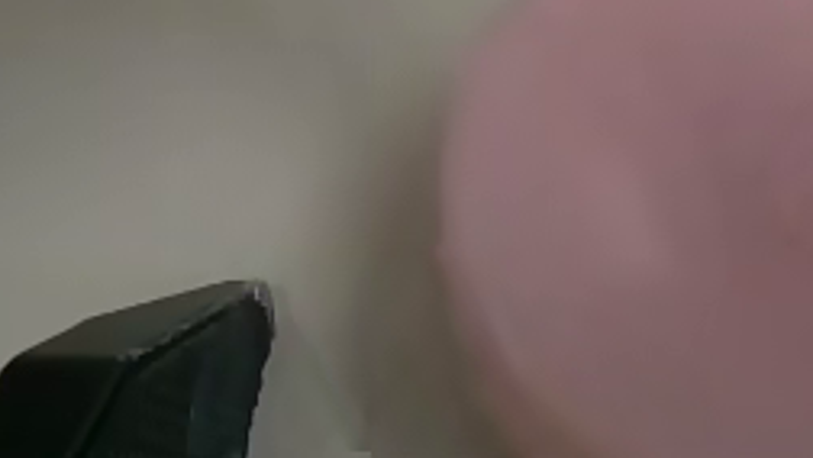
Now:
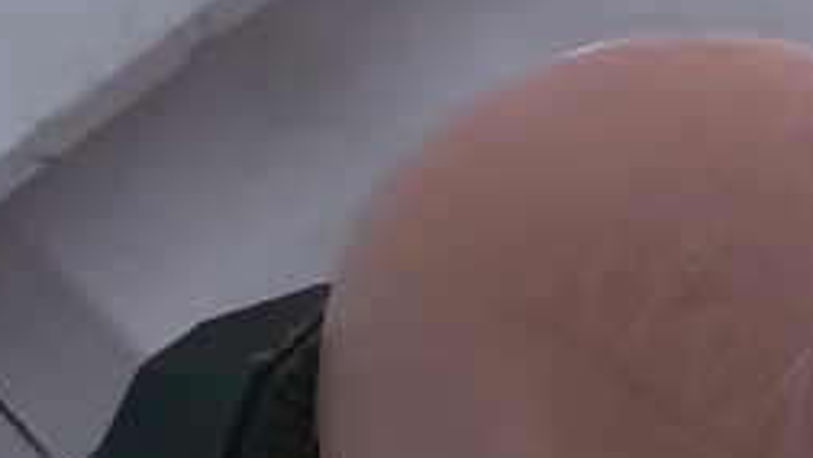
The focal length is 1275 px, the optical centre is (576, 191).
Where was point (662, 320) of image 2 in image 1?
moved
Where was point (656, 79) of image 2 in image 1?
moved
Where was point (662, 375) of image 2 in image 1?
moved
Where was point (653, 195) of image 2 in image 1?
moved
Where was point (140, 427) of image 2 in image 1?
on the gripper
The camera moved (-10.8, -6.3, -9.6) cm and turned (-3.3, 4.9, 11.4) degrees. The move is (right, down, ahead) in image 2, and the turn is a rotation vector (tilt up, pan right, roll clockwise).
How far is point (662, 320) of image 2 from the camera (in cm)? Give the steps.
Same point in image 1: it moved, so can't triangulate
Depth by eye ≈ 7.9 cm
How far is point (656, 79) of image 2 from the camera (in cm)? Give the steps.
Same point in image 1: it moved, so can't triangulate
Depth by eye ≈ 8.6 cm
